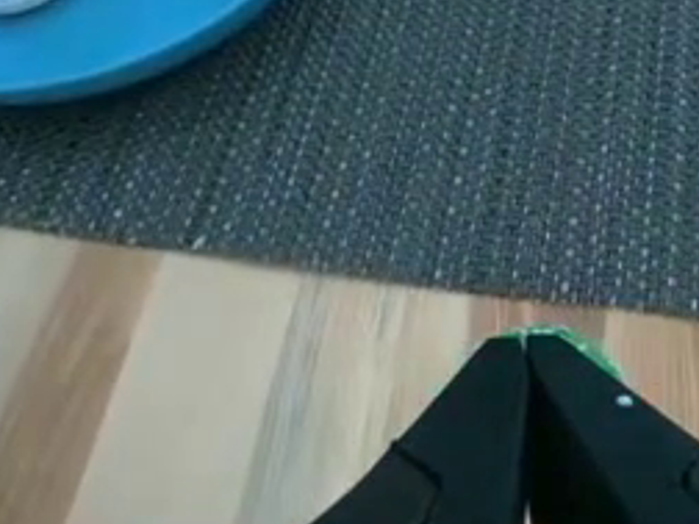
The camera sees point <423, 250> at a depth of 25.3 centimeters.
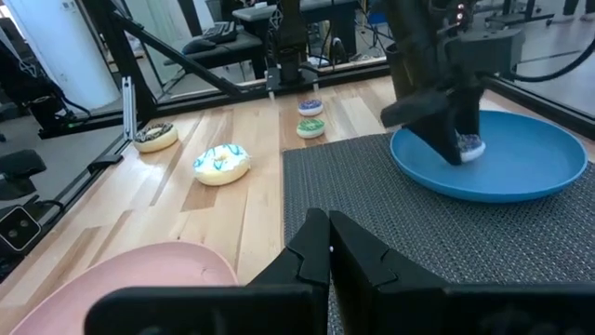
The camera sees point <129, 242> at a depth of 36.0 centimeters.
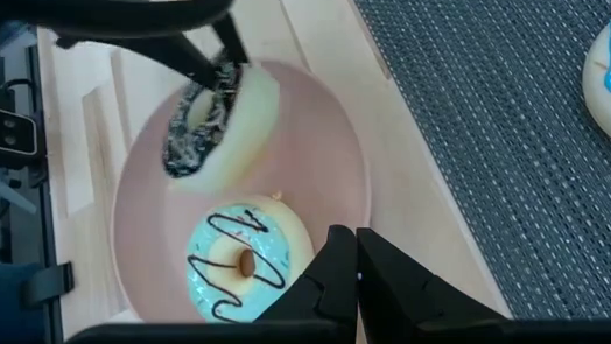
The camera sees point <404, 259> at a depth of 8.3 centimeters.
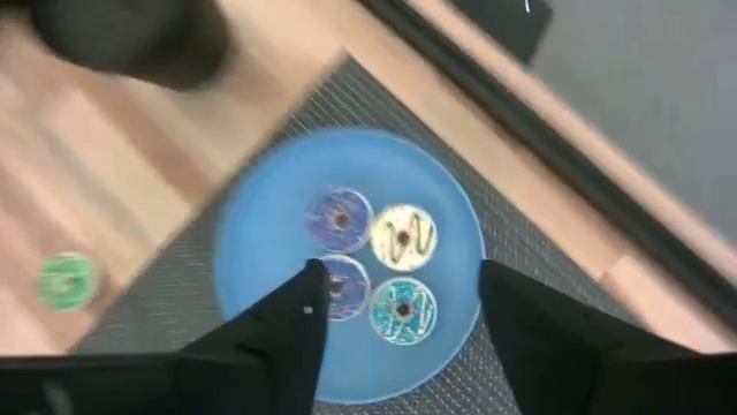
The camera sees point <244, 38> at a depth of 32.8 centimeters.
